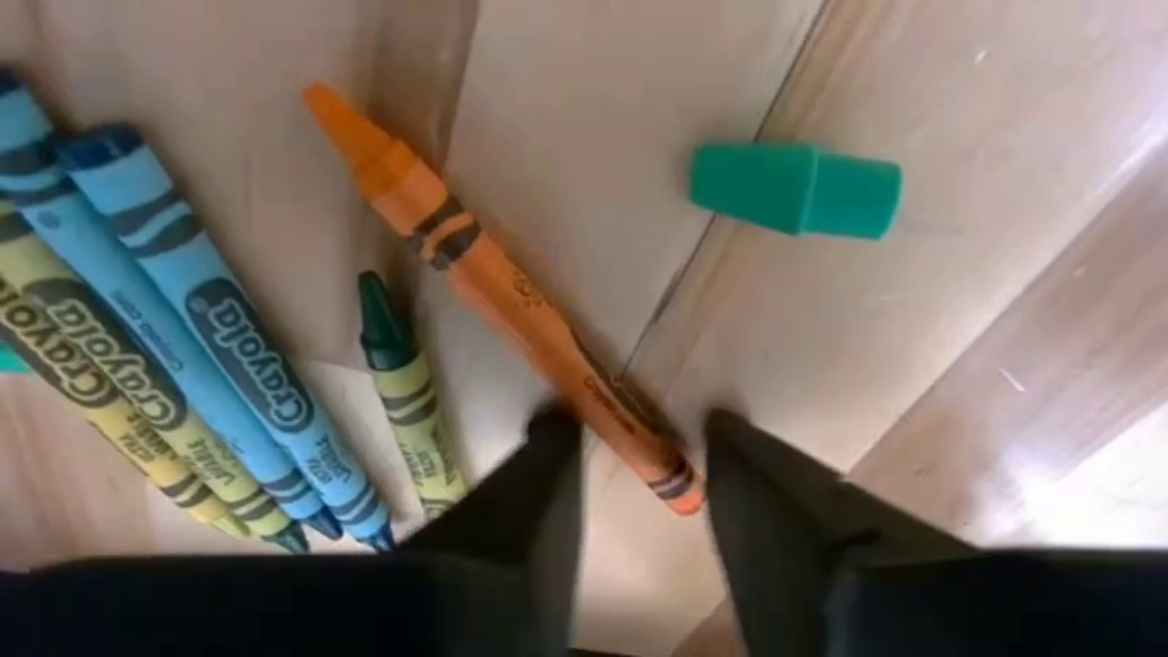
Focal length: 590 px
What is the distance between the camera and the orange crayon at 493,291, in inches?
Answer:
3.2 inches.
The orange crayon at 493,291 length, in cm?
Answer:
9.3 centimeters.
